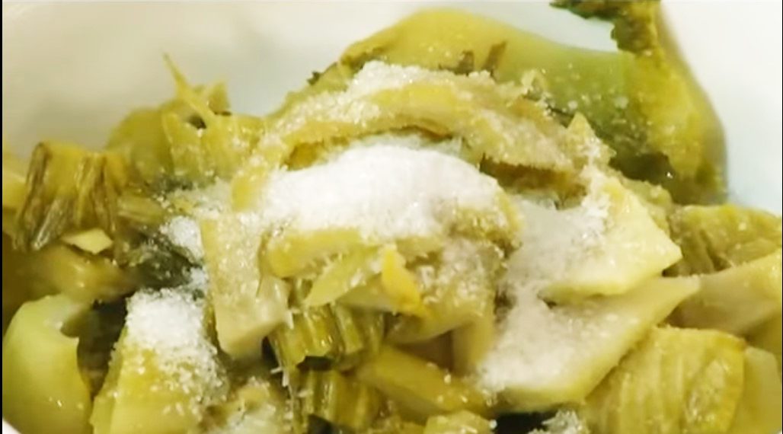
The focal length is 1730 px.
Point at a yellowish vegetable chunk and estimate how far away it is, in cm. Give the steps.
Position in the image: (573, 343)
Endpoints: (485, 384), (697, 282)
Apparent size = √((697 - 485)² + (384 - 282)²) = 235 px
Physical size ≈ 3.8 cm
Distance = focal length · physical size / apparent size = 1730 · 3.8 / 235 = 28.0 cm
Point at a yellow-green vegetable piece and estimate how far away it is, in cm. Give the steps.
Position in the image: (576, 86)
Endpoints: (397, 23), (720, 145)
Apparent size = √((720 - 397)² + (145 - 23)²) = 345 px
Physical size ≈ 6.6 cm
Distance = focal length · physical size / apparent size = 1730 · 6.6 / 345 = 33.1 cm
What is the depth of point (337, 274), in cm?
26.8
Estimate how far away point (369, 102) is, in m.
0.296
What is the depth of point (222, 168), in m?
0.313
